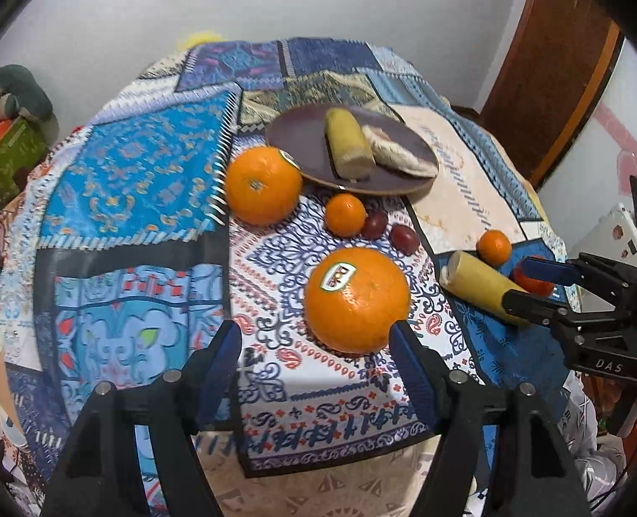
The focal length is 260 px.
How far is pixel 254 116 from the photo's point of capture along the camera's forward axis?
1.012ft

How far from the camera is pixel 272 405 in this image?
135mm

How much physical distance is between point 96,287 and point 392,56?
695 mm

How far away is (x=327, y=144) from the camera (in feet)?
0.891

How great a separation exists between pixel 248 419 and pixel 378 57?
67.3 centimetres

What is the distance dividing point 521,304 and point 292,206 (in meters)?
0.184

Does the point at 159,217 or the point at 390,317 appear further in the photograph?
the point at 159,217

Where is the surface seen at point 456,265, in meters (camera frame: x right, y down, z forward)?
(0.104, 0.005, 0.176)

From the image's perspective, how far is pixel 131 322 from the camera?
0.479ft

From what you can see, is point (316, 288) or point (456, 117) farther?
point (456, 117)

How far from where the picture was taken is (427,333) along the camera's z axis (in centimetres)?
17.1

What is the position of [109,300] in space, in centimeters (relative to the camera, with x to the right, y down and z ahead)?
(-16.7, 3.4, 15.5)

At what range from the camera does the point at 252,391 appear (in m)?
0.140

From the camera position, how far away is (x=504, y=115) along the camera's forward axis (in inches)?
55.52

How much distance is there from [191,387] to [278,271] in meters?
0.130

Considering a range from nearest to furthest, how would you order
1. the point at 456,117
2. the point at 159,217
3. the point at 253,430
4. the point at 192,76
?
the point at 253,430 → the point at 159,217 → the point at 192,76 → the point at 456,117

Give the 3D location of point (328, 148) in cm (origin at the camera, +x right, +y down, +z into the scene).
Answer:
(1.1, -12.1, 26.7)

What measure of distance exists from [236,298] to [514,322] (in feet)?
0.767

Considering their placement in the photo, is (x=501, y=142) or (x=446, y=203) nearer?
(x=446, y=203)

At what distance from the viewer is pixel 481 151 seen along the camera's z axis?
324mm

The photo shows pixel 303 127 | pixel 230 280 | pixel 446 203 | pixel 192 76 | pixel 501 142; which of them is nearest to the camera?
pixel 230 280

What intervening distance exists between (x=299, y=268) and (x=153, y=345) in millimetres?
122

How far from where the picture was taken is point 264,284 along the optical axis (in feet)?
0.603
